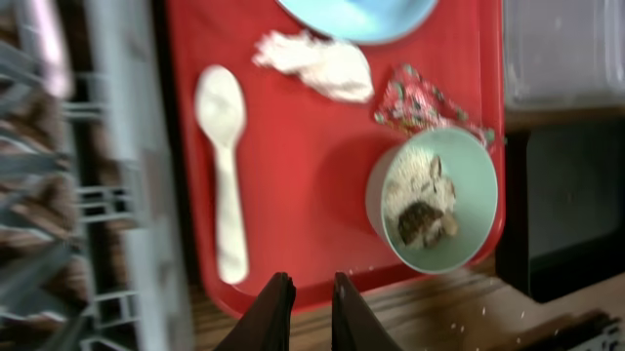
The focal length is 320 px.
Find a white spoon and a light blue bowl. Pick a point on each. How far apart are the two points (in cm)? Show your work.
White spoon: at (220, 105), depth ≈ 22.5 cm
Light blue bowl: at (358, 20), depth ≈ 25.9 cm
Difference in the image plane ≈ 13.0 cm
Depth difference = 25.9 - 22.5 = 3.4 cm
Distance = √(difference in the image plane² + depth difference²) = √(13.0² + 3.4²) = 13.4 cm
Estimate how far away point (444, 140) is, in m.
0.27
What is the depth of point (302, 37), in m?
0.23
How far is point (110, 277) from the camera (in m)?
0.21
